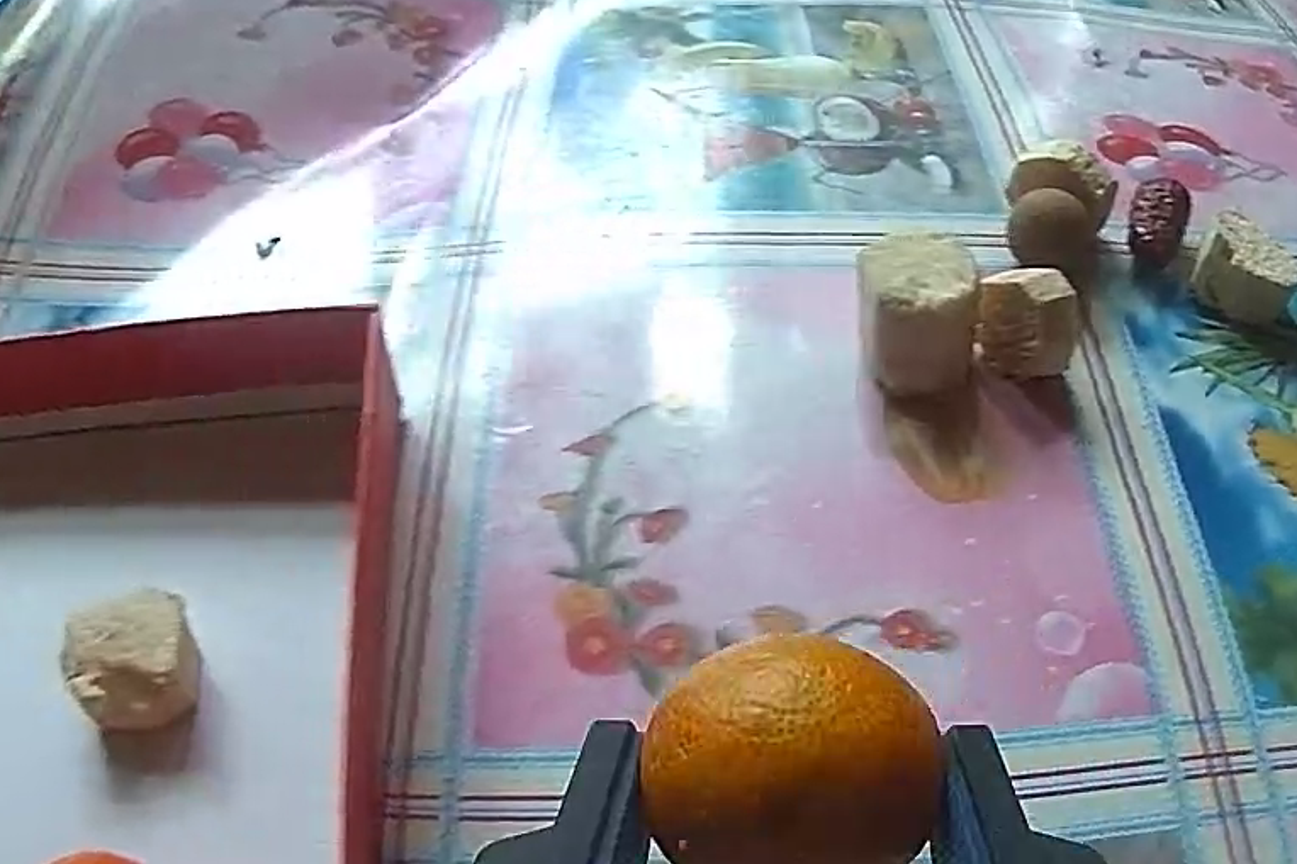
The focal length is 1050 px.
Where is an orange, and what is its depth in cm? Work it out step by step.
Location: (793, 761)
Opposite edges: (640, 771), (941, 771)
Apparent size = 941 - 640 = 301 px
Real size: about 3.2 cm
Depth = focal length * real size / apparent size = 1050 * 3.2 / 301 = 11.2 cm
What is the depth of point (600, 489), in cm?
21.4
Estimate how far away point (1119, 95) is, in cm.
32.0
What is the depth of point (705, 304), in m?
0.25
